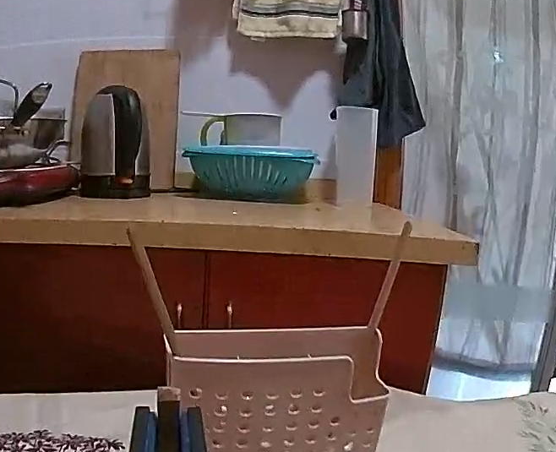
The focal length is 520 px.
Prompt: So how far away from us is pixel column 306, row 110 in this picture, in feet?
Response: about 4.3 feet

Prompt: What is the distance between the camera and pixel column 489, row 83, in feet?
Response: about 5.1 feet

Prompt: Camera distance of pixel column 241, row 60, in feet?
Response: about 4.1 feet

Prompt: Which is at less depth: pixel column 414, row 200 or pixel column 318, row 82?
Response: pixel column 318, row 82

